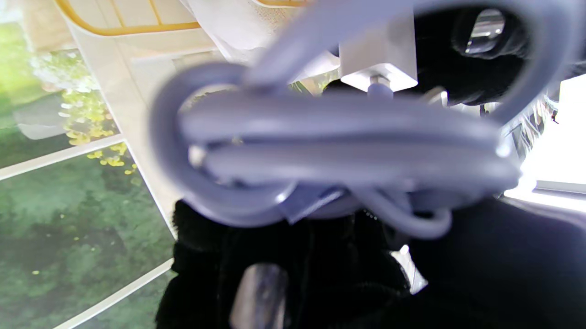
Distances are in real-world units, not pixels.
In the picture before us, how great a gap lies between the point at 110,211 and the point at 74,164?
0.08m

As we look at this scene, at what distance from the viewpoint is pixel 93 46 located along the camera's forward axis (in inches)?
13.79

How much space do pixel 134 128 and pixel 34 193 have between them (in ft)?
0.47

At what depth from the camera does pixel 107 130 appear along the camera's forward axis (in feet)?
1.18

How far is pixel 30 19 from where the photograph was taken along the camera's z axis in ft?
1.04

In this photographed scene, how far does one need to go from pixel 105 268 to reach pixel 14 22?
34.8 centimetres

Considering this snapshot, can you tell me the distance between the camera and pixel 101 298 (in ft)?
1.18

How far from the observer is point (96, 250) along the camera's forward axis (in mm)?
355

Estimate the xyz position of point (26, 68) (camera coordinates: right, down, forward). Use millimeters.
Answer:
(-351, -121, 314)

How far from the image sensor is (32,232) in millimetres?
315

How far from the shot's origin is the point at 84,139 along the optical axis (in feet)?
1.13

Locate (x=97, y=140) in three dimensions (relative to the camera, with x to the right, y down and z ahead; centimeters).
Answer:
(-28.7, -3.1, 35.3)

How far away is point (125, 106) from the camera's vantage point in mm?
371

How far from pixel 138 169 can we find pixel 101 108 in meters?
0.10

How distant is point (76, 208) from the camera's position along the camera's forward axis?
1.120 ft

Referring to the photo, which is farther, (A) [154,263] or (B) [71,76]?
(A) [154,263]

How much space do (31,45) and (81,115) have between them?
0.10 m

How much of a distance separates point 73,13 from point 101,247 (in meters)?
0.33

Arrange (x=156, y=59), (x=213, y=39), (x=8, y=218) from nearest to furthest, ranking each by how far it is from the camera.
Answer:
(x=8, y=218), (x=156, y=59), (x=213, y=39)

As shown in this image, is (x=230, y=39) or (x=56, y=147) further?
(x=230, y=39)

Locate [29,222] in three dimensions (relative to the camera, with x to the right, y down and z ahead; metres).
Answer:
(-0.345, 0.077, 0.314)

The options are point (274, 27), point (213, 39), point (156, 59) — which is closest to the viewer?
point (156, 59)

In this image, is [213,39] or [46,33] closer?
[46,33]
